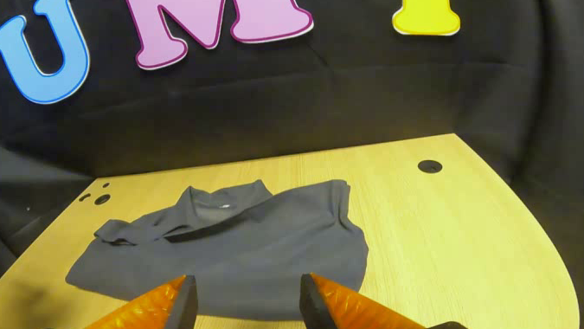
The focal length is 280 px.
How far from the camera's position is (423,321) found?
0.808ft

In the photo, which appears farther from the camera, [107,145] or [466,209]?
[107,145]

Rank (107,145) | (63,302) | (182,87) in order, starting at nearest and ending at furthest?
(63,302)
(182,87)
(107,145)

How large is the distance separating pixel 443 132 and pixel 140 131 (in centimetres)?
75.6

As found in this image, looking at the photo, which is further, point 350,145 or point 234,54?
point 350,145

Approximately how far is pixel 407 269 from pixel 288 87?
42.8cm

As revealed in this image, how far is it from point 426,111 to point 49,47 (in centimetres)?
88.9

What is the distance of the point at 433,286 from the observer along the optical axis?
0.945 ft

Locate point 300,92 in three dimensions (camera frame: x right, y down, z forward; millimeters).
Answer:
(21, -166, 553)

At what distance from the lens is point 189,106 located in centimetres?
56.1

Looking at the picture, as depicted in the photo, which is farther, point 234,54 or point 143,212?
point 143,212

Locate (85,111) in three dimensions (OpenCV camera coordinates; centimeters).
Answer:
(-49.6, -15.0, 52.9)

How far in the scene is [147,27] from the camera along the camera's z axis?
0.416 m

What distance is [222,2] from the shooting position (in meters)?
0.405

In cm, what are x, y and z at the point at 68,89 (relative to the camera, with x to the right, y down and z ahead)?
(-50.9, -20.3, 47.2)

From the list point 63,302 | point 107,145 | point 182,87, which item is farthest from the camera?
point 107,145

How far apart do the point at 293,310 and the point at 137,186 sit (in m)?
0.597

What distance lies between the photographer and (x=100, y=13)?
377 mm

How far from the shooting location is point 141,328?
0.272 ft

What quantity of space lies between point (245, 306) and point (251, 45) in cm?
48.4

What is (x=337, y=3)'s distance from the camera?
42.4 centimetres

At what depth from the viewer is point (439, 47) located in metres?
0.481

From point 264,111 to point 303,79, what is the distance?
116mm
